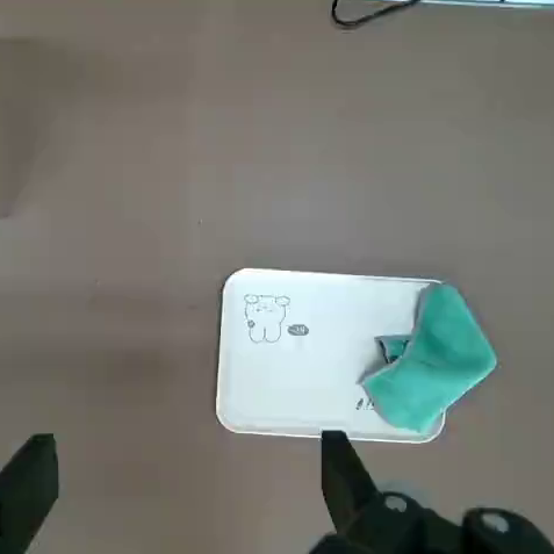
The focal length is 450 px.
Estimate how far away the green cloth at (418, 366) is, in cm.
57.9
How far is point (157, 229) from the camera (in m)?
0.592
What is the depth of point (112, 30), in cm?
57.5
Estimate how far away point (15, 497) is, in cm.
11.0
